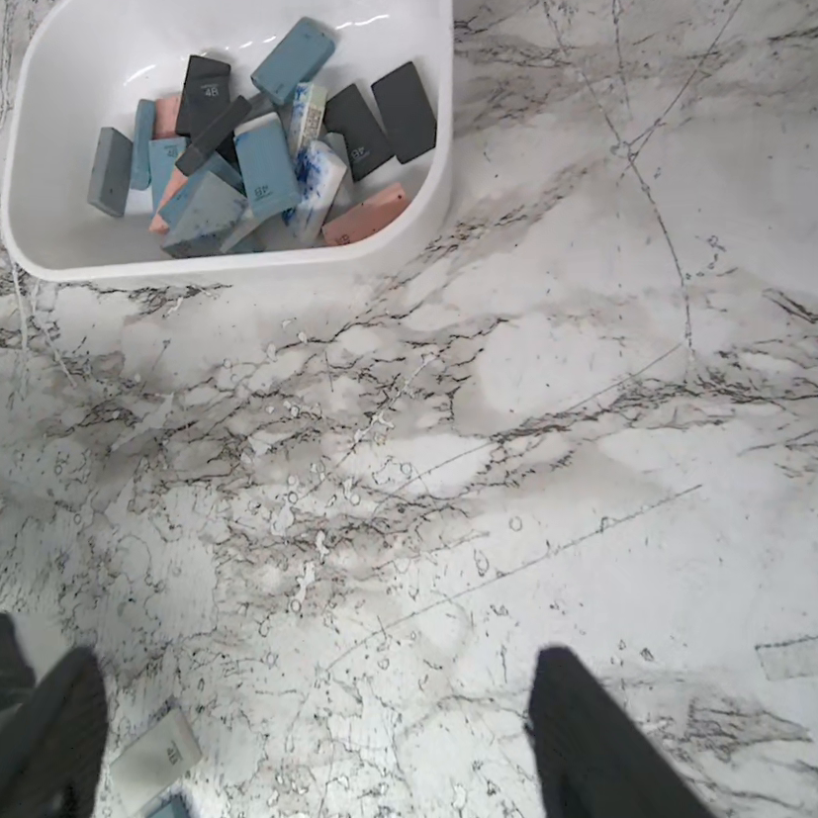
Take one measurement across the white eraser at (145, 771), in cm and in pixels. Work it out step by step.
Actual span ~ 5.0 cm
Opposite edges: (118, 798), (190, 729)
Span in the image = sqrt((190 - 118)**2 + (798 - 729)**2) = 100 px
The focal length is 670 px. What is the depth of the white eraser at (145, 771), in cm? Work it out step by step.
Depth = focal length * actual span / span in the image = 670 * 5.0 / 100 = 33.5 cm
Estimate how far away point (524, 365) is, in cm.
31.0
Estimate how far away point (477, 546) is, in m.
0.300
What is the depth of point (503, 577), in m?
0.293
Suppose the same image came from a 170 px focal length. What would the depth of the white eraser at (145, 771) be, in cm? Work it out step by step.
Depth = focal length * actual span / span in the image = 170 * 5.0 / 100 = 8.5 cm
